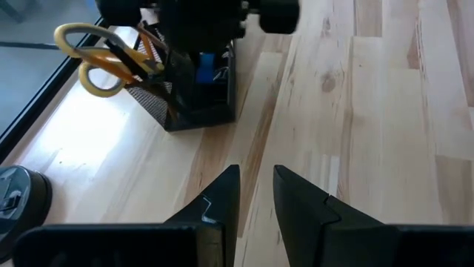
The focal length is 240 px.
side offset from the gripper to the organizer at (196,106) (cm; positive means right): -6.7
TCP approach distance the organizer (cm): 21.9
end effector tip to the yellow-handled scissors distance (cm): 19.8
